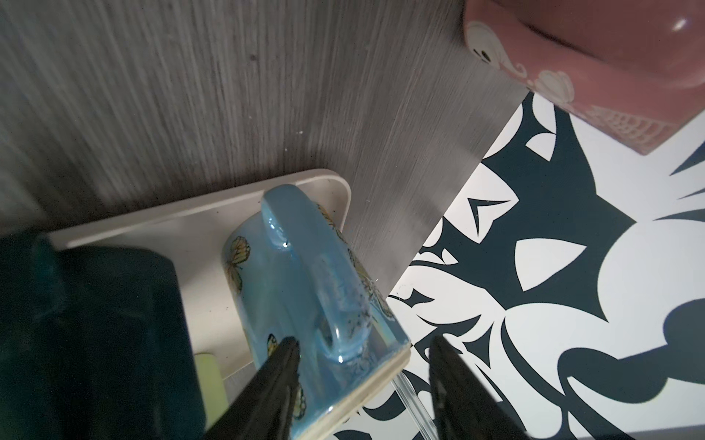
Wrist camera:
**Which way is the cream plastic tray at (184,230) from the fingertips, left or right, and how far (cm)? Tell me briefly.**
Estimate: 9.7 cm left.

**gap between jaw tips and the handle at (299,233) (cm)? Tell me briefly.**
Close to 5.1 cm.

**In the camera on the hand, the blue mug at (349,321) is how much up or down from the gripper center line (cm)? Tell me briefly.**
0.8 cm up relative to the gripper axis.

